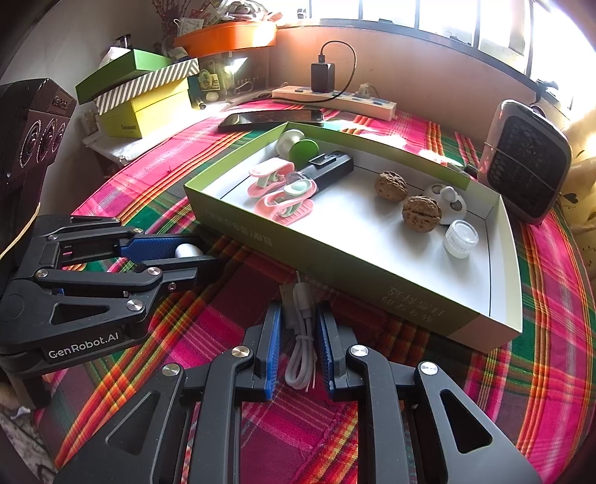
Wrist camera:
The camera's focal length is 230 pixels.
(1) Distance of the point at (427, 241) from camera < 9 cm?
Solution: No.
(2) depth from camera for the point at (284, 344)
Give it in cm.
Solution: I'd say 11.6 cm.
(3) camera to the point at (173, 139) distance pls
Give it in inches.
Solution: About 12.3 in from the camera.
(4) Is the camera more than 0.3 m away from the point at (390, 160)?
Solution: No.
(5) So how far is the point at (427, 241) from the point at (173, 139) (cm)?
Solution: Somewhere around 38.6 cm.
